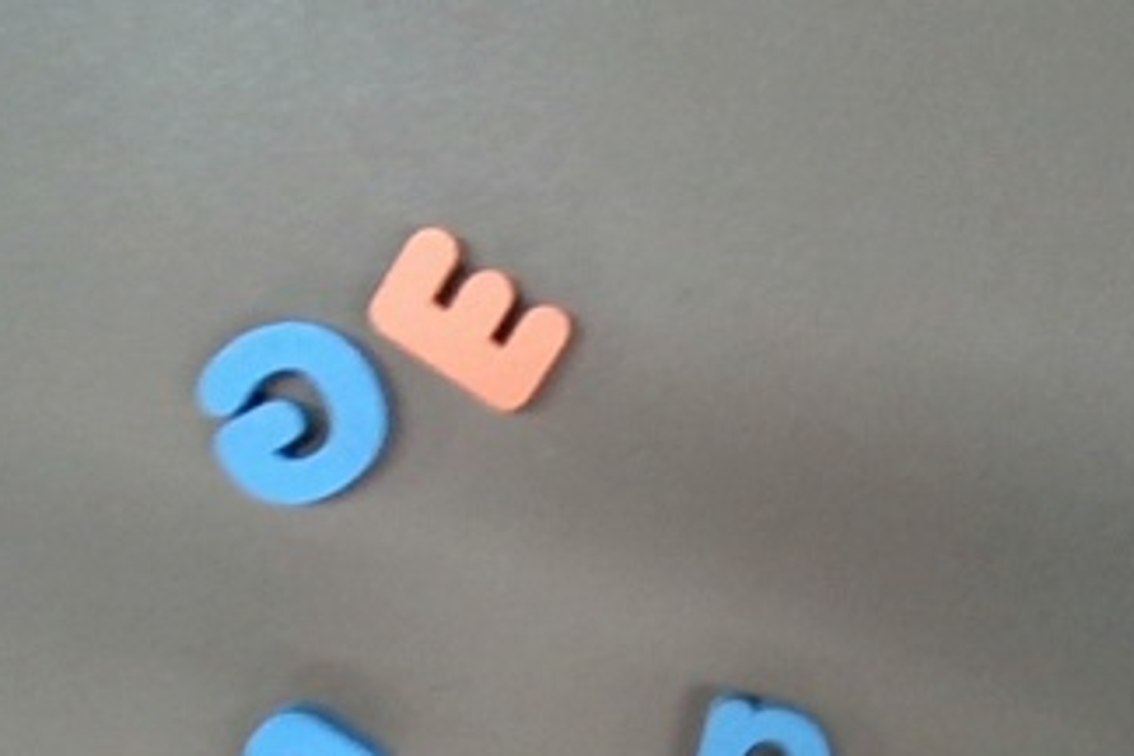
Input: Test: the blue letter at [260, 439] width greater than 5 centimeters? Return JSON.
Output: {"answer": false}
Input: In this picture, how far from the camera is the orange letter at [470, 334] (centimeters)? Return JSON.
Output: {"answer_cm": 23.6}
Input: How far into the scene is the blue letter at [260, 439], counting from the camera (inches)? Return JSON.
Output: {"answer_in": 9.5}
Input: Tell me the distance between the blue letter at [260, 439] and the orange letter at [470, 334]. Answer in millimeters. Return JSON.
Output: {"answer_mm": 42}
